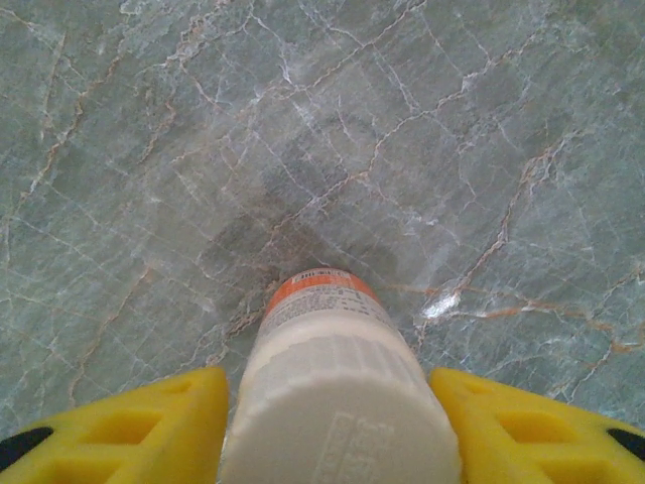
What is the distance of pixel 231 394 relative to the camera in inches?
5.77

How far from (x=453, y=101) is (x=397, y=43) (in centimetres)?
2.8

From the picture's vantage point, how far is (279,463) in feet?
0.219

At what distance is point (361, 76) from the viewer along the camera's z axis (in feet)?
0.447

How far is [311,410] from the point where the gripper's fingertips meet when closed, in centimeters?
2.8

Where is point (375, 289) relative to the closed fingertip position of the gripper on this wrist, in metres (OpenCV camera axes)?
(0.018, -0.016, 0.052)

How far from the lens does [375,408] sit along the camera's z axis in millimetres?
67

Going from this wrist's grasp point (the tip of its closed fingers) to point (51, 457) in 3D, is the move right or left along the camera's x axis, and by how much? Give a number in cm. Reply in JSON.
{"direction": "left", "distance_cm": 4.0}

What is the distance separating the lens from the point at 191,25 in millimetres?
131

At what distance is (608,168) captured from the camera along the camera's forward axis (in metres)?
0.144

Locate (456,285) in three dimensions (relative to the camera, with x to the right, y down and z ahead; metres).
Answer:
(0.048, 0.018, 0.146)

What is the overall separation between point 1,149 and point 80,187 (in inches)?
1.11

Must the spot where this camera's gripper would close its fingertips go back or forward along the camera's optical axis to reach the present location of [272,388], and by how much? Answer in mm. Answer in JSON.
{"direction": "back", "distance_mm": 25}

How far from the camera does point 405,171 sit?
0.141m

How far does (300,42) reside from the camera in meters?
0.134

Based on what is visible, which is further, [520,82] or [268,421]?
[520,82]

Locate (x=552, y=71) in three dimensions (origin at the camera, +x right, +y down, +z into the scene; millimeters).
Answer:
(81, -60, 139)

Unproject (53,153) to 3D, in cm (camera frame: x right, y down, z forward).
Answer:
(-9.4, -2.9, 13.4)

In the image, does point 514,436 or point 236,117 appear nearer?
point 514,436

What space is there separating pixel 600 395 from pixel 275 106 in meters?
0.167

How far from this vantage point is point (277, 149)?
0.138 metres

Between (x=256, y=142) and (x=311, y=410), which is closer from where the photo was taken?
(x=311, y=410)

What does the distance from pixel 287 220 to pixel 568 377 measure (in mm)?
125

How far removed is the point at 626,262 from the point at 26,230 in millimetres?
220

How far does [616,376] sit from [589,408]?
17mm
